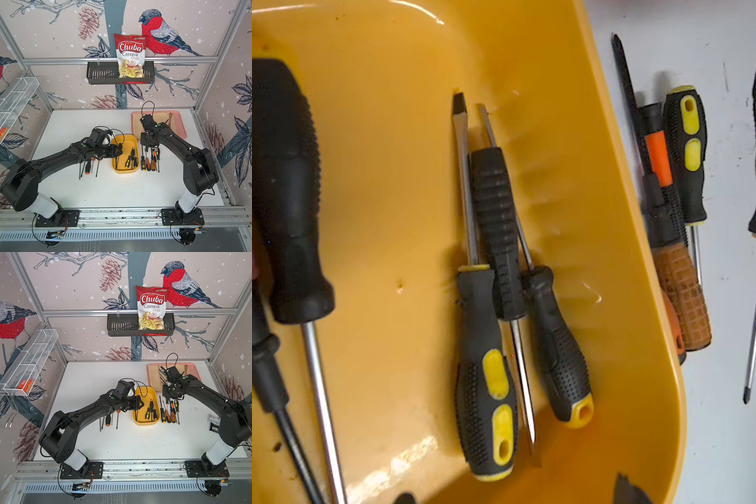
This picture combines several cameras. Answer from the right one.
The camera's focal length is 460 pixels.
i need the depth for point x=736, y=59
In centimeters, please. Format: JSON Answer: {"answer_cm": 35.4}
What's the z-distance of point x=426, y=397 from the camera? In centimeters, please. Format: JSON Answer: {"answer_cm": 19.7}
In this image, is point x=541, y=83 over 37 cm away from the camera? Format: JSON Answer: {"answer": false}
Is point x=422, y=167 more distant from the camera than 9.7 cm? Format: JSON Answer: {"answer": true}
